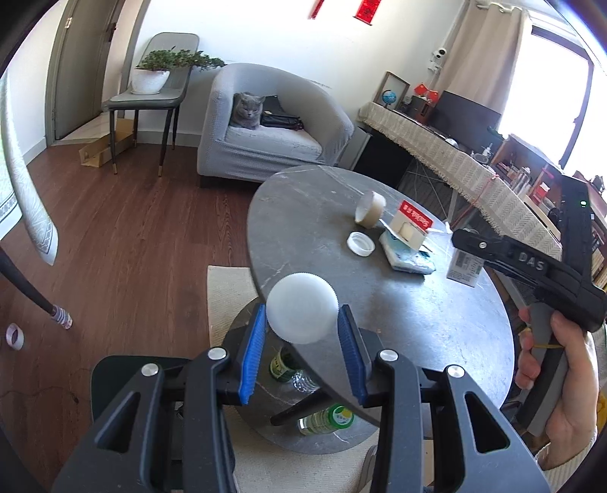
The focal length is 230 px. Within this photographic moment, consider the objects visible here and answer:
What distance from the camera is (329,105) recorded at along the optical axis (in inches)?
42.20

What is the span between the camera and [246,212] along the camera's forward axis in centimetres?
109.0

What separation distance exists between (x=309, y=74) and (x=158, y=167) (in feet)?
3.76

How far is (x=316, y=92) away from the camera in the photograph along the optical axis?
1155 mm

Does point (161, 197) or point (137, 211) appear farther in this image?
point (161, 197)

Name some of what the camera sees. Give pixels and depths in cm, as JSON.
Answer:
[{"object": "brown tape roll", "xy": [370, 209], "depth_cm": 27.1}, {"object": "small white box", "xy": [465, 267], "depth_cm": 18.6}, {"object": "round white lid", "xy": [302, 308], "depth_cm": 11.6}, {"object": "blue wipes pack", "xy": [408, 261], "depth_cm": 25.5}, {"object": "red-and-white card package", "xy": [412, 226], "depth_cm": 29.3}, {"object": "smaller white cap", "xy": [360, 244], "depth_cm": 26.6}]

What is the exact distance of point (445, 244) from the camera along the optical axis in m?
0.39

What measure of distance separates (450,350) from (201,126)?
1.70m

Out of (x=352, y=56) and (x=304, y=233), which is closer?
(x=304, y=233)

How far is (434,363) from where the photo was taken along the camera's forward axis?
0.18 metres

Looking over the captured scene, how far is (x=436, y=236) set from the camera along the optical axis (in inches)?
15.60

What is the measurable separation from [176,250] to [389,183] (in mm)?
1590

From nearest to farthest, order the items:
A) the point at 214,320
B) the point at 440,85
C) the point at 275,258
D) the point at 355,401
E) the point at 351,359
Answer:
1. the point at 351,359
2. the point at 355,401
3. the point at 275,258
4. the point at 214,320
5. the point at 440,85

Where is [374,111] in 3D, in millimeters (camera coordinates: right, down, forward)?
(535, -1019, 1422)

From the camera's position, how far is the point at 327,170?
41.3 cm

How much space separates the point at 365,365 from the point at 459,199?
1325mm

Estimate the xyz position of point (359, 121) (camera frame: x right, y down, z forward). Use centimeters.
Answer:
(44.8, -100.4, 157.1)

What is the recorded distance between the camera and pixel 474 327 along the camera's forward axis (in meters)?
0.24
